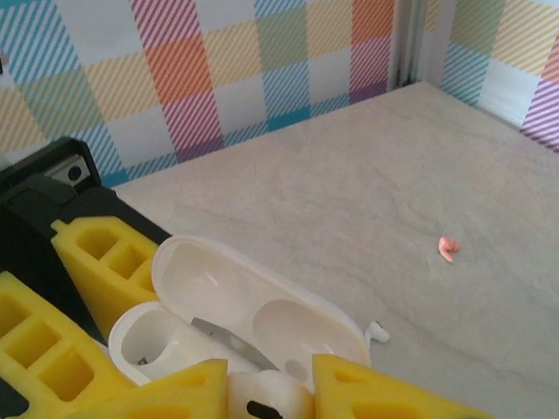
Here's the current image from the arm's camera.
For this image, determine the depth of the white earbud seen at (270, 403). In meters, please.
The camera sees the white earbud seen at (270, 403) at a depth of 0.082 meters.

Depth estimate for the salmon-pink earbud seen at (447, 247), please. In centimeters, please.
The salmon-pink earbud seen at (447, 247) is at a depth of 46.9 centimeters.

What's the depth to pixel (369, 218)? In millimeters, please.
Pixel (369, 218) lies at roughly 524 millimeters from the camera.

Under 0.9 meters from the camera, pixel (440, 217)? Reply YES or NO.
YES

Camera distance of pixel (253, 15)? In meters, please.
In camera coordinates, pixel (253, 15) has a depth of 0.629 meters.

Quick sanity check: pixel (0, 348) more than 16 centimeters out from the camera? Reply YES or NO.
NO

